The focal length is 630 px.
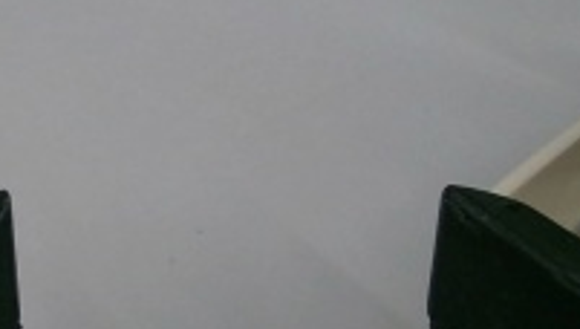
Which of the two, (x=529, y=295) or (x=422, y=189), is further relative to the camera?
(x=422, y=189)

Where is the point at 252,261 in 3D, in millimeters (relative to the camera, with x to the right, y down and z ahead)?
(-11, 27, 173)

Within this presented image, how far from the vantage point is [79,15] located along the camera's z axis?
0.251 metres

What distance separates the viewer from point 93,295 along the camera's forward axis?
15.6cm

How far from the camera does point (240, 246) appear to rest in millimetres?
176

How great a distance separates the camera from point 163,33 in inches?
9.82

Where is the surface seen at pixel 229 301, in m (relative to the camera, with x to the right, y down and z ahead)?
(-0.016, 0.036, 0.162)

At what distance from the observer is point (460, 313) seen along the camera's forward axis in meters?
0.096

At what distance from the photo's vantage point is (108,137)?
20.0cm

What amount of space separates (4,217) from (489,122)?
186 mm

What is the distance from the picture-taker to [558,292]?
0.077 meters

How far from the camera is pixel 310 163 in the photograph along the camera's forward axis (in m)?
0.205

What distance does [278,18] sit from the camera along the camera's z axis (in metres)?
0.267

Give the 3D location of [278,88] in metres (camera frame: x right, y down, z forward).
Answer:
(-0.005, -0.028, 0.233)

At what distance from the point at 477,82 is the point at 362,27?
5.1cm

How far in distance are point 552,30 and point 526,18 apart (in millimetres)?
12

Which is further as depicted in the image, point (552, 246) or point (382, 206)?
point (382, 206)

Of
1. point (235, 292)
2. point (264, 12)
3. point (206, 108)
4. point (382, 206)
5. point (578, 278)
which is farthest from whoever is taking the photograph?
point (264, 12)

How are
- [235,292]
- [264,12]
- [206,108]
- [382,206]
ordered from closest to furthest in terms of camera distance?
[235,292]
[382,206]
[206,108]
[264,12]

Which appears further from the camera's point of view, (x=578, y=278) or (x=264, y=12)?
(x=264, y=12)

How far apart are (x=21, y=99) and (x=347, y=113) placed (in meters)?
0.114

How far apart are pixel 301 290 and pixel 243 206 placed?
0.107 feet
